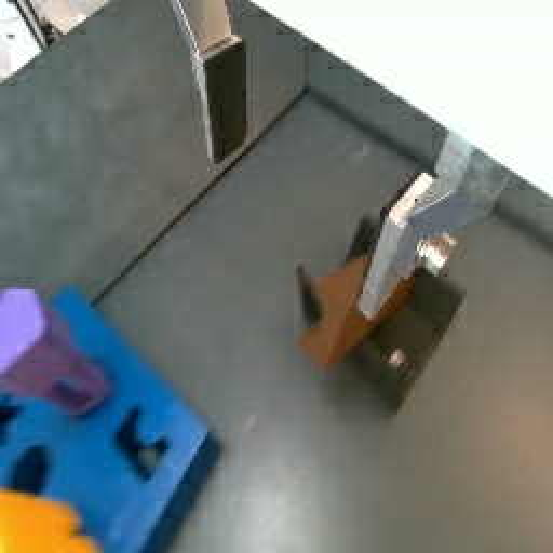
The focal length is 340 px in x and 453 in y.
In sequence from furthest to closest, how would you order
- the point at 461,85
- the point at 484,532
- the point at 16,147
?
the point at 16,147, the point at 484,532, the point at 461,85

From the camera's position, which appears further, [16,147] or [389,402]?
[16,147]

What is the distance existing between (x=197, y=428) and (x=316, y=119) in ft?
1.233

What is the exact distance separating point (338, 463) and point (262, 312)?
0.480 feet

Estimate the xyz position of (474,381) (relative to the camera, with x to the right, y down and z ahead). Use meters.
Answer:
(0.196, 0.074, 0.321)

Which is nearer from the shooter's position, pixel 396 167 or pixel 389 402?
pixel 389 402

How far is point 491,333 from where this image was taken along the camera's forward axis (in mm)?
337

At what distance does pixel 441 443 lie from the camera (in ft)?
0.999

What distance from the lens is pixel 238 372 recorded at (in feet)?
1.202

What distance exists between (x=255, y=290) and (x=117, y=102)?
25.3 centimetres

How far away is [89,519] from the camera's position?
282 millimetres

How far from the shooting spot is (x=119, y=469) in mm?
294

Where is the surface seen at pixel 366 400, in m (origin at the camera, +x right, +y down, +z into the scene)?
(0.094, 0.090, 0.332)

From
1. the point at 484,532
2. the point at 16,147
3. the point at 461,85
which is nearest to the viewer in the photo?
the point at 461,85

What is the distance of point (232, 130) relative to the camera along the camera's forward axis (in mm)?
155

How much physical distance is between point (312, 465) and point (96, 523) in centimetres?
19.0

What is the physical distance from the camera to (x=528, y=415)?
0.301 m

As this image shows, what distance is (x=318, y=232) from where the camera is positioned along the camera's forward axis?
425mm

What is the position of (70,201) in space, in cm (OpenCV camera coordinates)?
(-24.7, -7.1, 41.4)

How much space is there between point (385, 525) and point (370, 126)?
0.372 metres

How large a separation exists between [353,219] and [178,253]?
23.0 cm

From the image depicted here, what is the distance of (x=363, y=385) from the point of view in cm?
33.7

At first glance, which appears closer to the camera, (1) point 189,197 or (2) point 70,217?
(2) point 70,217
